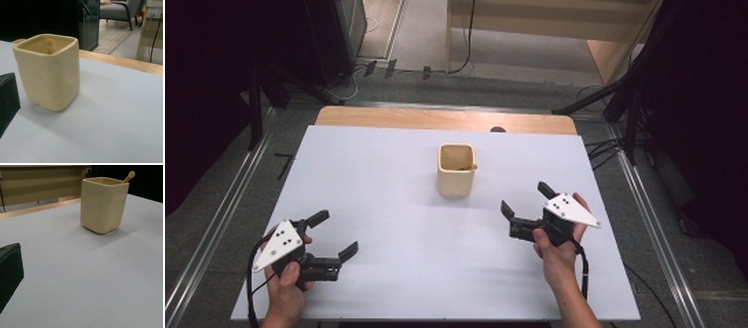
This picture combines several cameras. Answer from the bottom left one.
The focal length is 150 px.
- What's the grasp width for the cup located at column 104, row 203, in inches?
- The cup located at column 104, row 203: about 3.9 inches.
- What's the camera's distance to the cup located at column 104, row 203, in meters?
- 0.302 meters.
